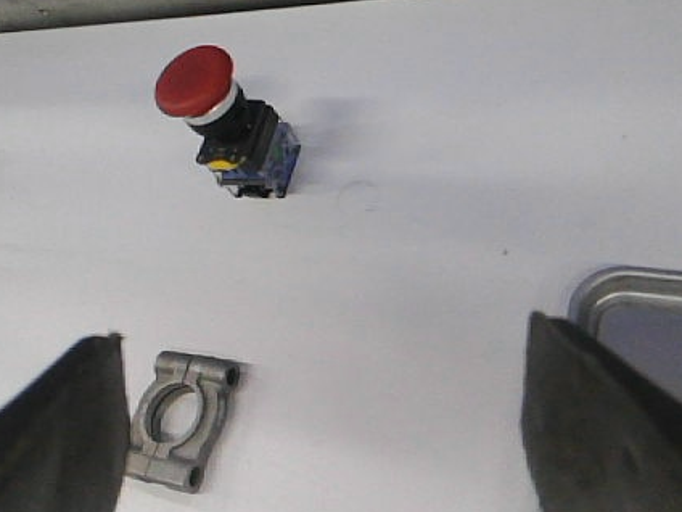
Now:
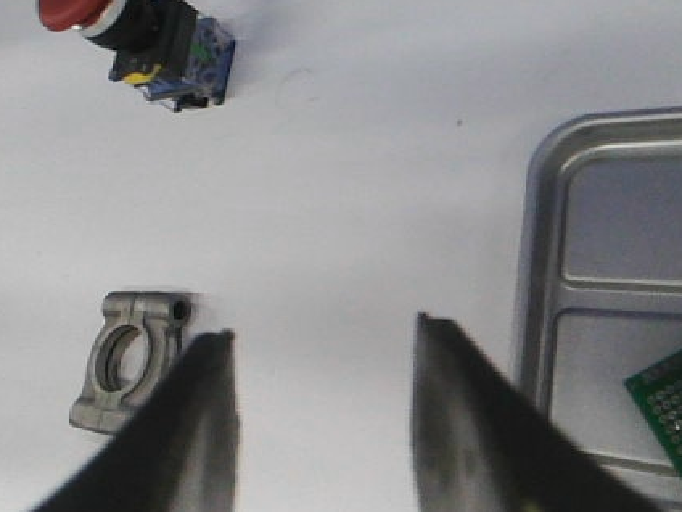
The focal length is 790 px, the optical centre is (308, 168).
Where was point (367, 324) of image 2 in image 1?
[412, 411]
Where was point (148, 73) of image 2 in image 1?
[234, 162]
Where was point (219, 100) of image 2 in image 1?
[281, 194]
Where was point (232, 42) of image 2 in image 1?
[298, 146]
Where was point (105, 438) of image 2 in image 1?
[143, 484]
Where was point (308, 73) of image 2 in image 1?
[368, 186]
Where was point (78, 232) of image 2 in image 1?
[126, 290]
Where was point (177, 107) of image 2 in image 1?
[239, 193]
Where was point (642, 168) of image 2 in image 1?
[662, 316]
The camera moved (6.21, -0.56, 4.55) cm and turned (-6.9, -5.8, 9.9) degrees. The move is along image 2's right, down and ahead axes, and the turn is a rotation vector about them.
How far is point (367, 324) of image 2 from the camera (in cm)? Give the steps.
In image 1: (412, 411)
Lens distortion: small
Without the rotation = (412, 411) rotated by (6.9, 5.8, -9.9) degrees = (523, 286)
Shift in x = 523 - 367 = 156 px
Pixels from centre = 523 - 308 = 215 px
Depth = (focal length * move right - pixels from centre * move ahead) / shift = (790 * 6.21 - 215 * 4.55) / 156 = (4905.9 - 978.25) / 156 = 3927.65 / 156 = 25.2 cm
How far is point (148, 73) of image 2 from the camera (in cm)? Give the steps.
In image 1: (234, 162)
Lens distortion: small
Without the rotation = (234, 162) rotated by (6.9, 5.8, -9.9) degrees = (305, 73)
Shift in x = 305 - 148 = 157 px
Pixels from centre = 305 - 308 = -3 px
Depth = (focal length * move right - pixels from centre * move ahead) / shift = (790 * 6.21 - (-3) * 4.55) / 157 = (4905.9 - (-13.65)) / 157 = 4919.55 / 157 = 31.3 cm
